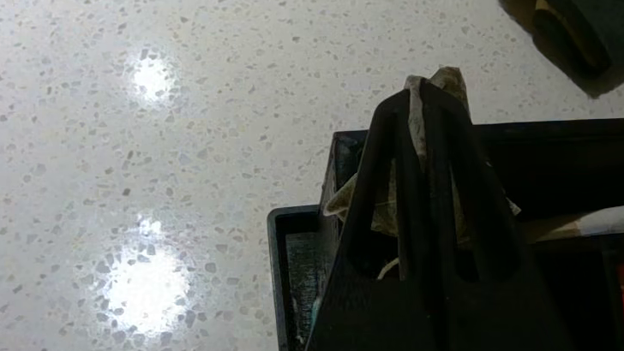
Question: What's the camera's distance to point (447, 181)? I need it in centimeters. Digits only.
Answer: 9.7

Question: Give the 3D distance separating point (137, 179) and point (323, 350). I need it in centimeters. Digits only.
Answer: 19.2

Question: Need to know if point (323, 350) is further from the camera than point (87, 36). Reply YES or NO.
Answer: NO

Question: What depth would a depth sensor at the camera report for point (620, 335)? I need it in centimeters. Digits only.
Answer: 15.7

